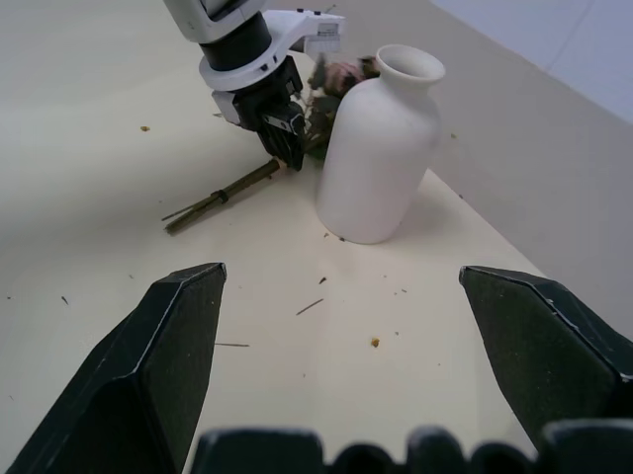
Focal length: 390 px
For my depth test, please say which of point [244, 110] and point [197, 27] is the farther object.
Point [244, 110]
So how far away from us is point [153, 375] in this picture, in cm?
6.1 cm
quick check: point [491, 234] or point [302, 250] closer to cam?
Point [302, 250]
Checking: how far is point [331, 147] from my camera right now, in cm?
28.7 cm
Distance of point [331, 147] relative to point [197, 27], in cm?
11.7 cm
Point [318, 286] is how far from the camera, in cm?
29.4 cm
